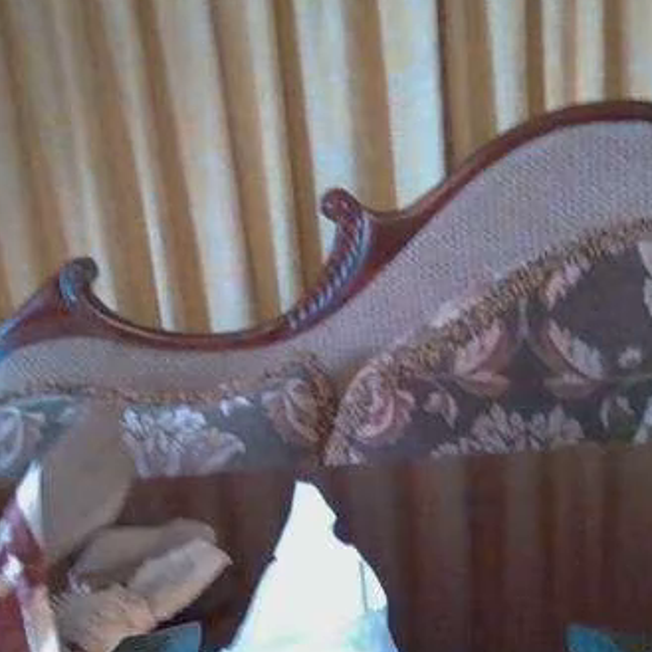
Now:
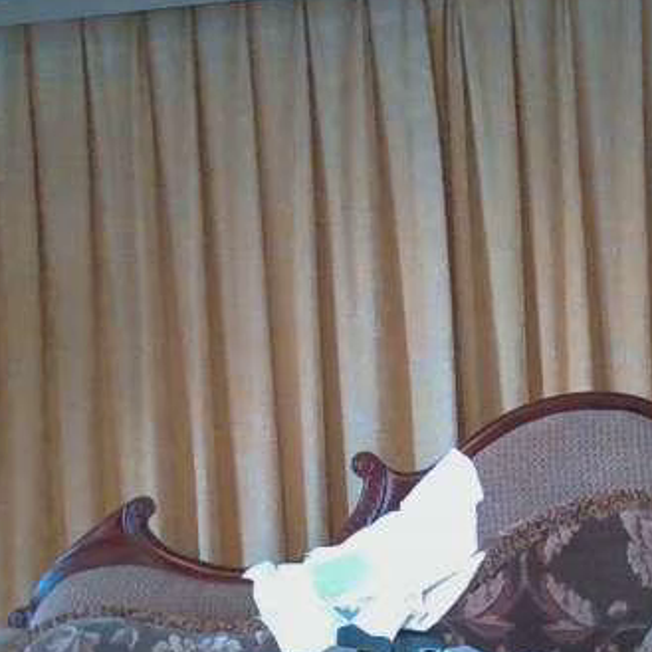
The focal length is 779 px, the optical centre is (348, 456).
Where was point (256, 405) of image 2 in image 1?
[209, 144]
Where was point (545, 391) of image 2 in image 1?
[550, 106]
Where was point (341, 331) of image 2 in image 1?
[304, 45]
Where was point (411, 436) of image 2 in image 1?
[391, 171]
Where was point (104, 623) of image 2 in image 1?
[49, 402]
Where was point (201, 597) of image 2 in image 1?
[158, 368]
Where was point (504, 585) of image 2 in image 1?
[500, 337]
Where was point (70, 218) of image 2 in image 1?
out of view
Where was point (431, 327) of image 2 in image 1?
[411, 34]
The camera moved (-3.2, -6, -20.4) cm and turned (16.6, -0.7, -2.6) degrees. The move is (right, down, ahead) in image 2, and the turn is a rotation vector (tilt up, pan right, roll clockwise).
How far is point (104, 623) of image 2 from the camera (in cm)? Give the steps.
Same point in image 1: (49, 402)
Lens distortion: small
Without the rotation = (49, 402) rotated by (-16.6, 0.7, 2.6) degrees = (52, 617)
Parallax in x = 52 − 104 = -52 px
Pixels from centre = 52 − 348 = -296 px
Depth = (focal length × move right − pixels from centre × move ahead) / parallax = (779 × (-3.2) − (-296) × (-20.4)) / (-52) = (-2492.8 − 6038.4) / (-52) = -8531.2 / (-52) = 164.1 cm
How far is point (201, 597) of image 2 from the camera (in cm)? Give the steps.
Same point in image 1: (158, 368)
Lens distortion: small
Without the rotation = (158, 368) rotated by (-16.6, 0.7, 2.6) degrees = (166, 587)
Parallax in x = 166 − 201 = -35 px
Pixels from centre = 166 − 348 = -182 px
Depth = (focal length × move right − pixels from centre × move ahead) / parallax = (779 × (-3.2) − (-182) × (-20.4)) / (-35) = (-2492.8 − 3712.8) / (-35) = -6205.6 / (-35) = 177.3 cm
